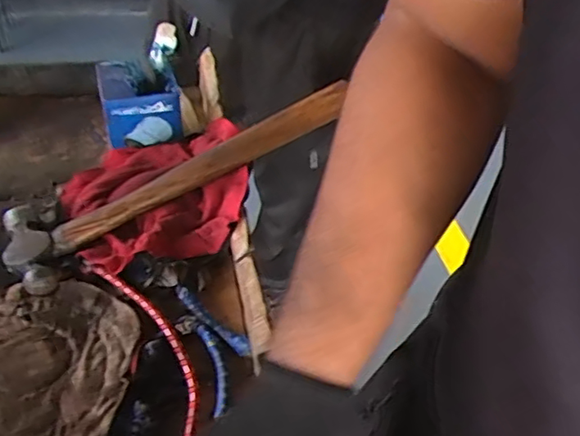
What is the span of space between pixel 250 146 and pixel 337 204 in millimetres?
239

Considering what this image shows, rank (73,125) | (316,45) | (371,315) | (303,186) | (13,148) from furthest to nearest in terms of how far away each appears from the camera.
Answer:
1. (303,186)
2. (316,45)
3. (73,125)
4. (13,148)
5. (371,315)

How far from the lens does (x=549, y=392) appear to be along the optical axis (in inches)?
9.34

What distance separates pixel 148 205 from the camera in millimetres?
520

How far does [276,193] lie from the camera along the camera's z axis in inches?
40.27

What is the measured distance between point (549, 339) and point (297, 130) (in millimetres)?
356

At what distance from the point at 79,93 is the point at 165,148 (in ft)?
0.781

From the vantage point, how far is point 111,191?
22.45 inches

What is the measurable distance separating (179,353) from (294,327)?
0.578ft

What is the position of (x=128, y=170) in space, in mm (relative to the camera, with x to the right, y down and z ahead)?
(-168, -50, 600)

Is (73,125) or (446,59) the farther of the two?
(73,125)

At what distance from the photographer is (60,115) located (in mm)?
755

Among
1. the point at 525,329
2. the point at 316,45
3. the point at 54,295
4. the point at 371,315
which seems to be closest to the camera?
the point at 525,329

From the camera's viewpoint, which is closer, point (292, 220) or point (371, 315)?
point (371, 315)

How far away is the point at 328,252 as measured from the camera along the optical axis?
30.2 cm

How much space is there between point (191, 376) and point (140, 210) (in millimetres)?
167

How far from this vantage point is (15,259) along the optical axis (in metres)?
0.498

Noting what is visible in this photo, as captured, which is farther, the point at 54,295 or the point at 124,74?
the point at 124,74

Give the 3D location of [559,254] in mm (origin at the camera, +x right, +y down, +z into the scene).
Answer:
(99, 13, 212)

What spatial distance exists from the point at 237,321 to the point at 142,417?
0.112 metres

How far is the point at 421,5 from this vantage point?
295 millimetres

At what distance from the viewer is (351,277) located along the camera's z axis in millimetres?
292

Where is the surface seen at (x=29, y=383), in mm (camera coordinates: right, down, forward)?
(-194, 124, 430)
